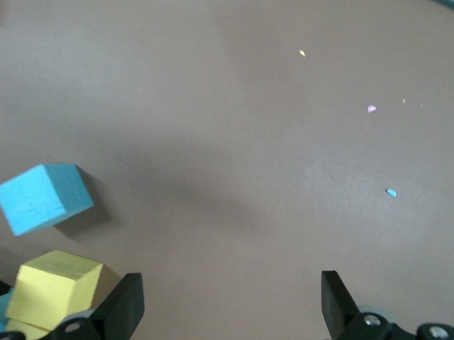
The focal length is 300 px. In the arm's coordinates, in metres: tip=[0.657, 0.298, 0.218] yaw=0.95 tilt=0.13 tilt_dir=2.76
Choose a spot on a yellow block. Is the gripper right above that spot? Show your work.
Yellow block: pixel (56, 283)
Going straight down, the gripper lands at: (248, 214)
Offset right in the picture ≈ -0.206 m
Offset up in the picture ≈ -0.065 m
Picture right, in the arm's axes = (cos(yaw), sin(yaw)) = (cos(0.95), sin(0.95)) = (0.582, 0.813)
Picture up, in the arm's axes = (-sin(yaw), cos(yaw)) = (-0.813, 0.582)
Move = offset right · picture right + offset up · picture up = -0.206 · (0.582, 0.813) + (-0.065) · (-0.813, 0.582) = (-0.067, -0.205) m
Goal = tip + move = (0.657, 0.298) + (-0.067, -0.205) = (0.590, 0.093) m
Length of the move = √((-0.067)² + (-0.205)²) = 0.216 m
Lined up (within 0.02 m)? 0.216 ≥ 0.02, so no
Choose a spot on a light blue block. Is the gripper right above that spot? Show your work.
Light blue block: pixel (48, 194)
Going straight down, the gripper lands at: (248, 214)
Offset right in the picture ≈ -0.216 m
Offset up in the picture ≈ 0.032 m
Picture right, in the arm's axes = (cos(yaw), sin(yaw)) = (cos(0.95), sin(0.95)) = (0.582, 0.813)
Picture up, in the arm's axes = (-sin(yaw), cos(yaw)) = (-0.813, 0.582)
Move = offset right · picture right + offset up · picture up = -0.216 · (0.582, 0.813) + 0.032 · (-0.813, 0.582) = (-0.152, -0.157) m
Goal = tip + move = (0.657, 0.298) + (-0.152, -0.157) = (0.505, 0.141) m
Length of the move = √((-0.152)² + (-0.157)²) = 0.219 m
Lined up (within 0.02 m)? 0.219 ≥ 0.02, so no
